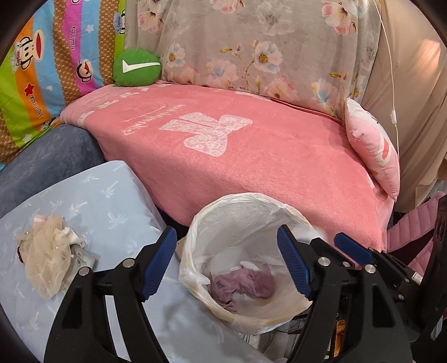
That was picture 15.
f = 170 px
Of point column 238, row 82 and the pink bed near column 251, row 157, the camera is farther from point column 238, row 82.
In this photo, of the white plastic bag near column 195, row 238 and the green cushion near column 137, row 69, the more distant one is the green cushion.
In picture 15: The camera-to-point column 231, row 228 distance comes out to 391 millimeters.
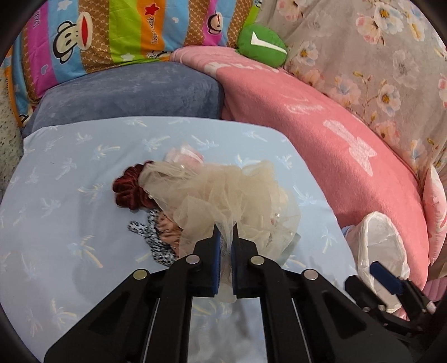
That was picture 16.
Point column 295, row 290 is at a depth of 62 millimeters.
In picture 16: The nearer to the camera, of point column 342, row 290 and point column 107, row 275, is point column 107, row 275.
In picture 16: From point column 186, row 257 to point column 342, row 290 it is 245 millimeters.
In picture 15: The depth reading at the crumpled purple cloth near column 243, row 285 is 363 millimeters.
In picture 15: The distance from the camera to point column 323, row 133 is 592 millimeters.
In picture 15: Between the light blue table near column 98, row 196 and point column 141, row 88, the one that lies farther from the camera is point column 141, row 88.
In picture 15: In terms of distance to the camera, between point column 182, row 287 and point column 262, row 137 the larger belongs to point column 262, row 137.
